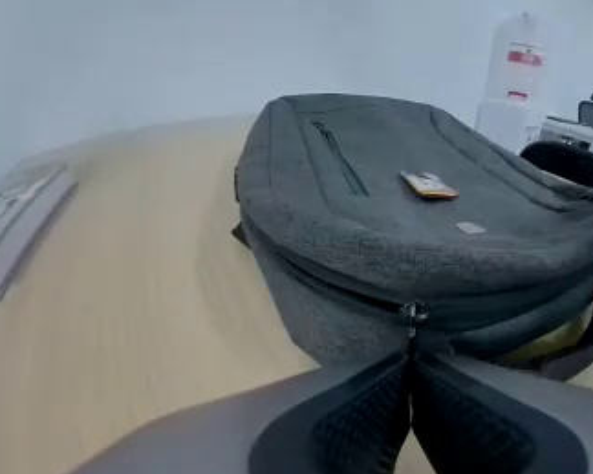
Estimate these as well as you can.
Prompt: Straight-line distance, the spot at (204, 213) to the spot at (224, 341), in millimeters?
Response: Just about 162mm.

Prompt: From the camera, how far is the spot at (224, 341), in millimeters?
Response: The spot at (224, 341) sits about 164mm away.

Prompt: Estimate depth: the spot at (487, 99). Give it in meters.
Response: 1.081m.

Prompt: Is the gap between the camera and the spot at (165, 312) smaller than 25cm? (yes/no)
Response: yes

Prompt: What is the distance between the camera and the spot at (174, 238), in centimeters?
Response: Roughly 25.6cm.

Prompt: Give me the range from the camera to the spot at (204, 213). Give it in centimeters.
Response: Close to 29.4cm.

